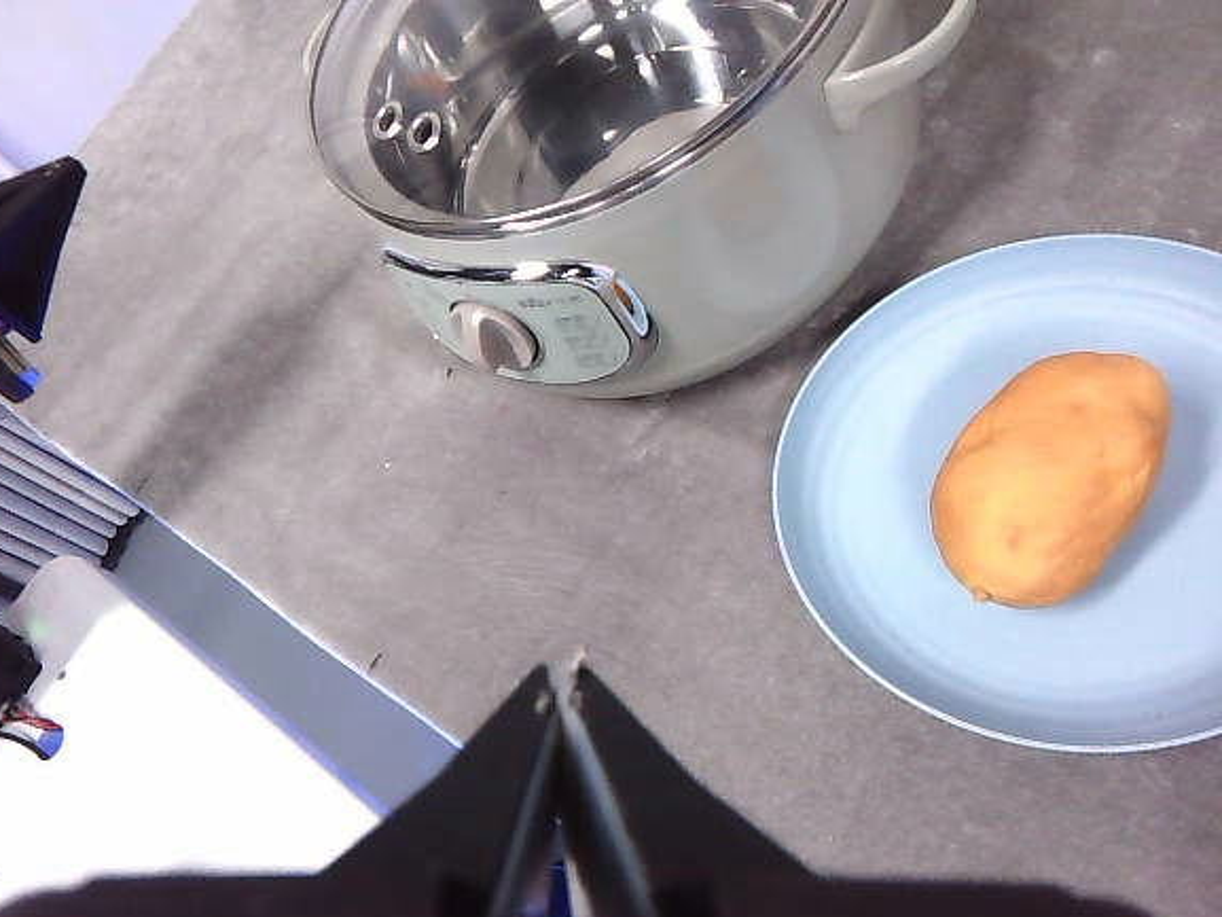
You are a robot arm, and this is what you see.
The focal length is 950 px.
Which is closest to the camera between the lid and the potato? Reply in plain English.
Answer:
Between the lid and the potato, the one that comes first in depth is the potato.
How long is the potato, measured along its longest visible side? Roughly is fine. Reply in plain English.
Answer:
Lengthwise, the potato comes in at around 9 centimetres.
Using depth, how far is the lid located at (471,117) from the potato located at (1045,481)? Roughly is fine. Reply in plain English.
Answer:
The distance separating the lid located at (471,117) and the potato located at (1045,481) is roughly 33 centimetres.
